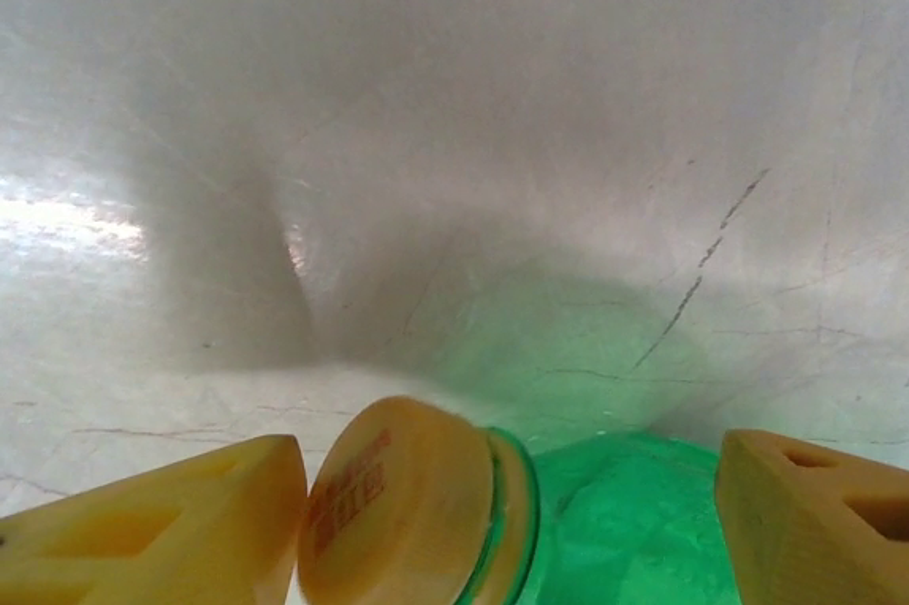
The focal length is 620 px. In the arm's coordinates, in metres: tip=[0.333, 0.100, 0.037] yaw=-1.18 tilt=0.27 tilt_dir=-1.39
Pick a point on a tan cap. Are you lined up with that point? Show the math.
Tan cap: at (395, 501)
Going straight down, the gripper lands at: (509, 468)
Offset right in the picture: about -0.017 m
Offset up in the picture: about 0.011 m (measured in the arm's xy plane; from this camera angle, the point appears below the landing spot)
Picture right, in the arm's axes = (cos(yaw), sin(yaw)) = (cos(-1.18), sin(-1.18)) = (0.381, -0.925)
Picture up, in the arm's axes = (-sin(yaw), cos(yaw)) = (0.925, 0.381)
Move = offset right * picture right + offset up * picture up = -0.017 * (0.381, -0.925) + 0.011 * (0.925, 0.381) = (0.004, 0.020) m
Goal = tip + move = (0.333, 0.100) + (0.004, 0.020) = (0.337, 0.120) m
Length of the move = sqrt(0.004^2 + 0.020^2) = 0.02040 m
Lined up (within 0.02 m)? 0.02040 >= 0.02, so no
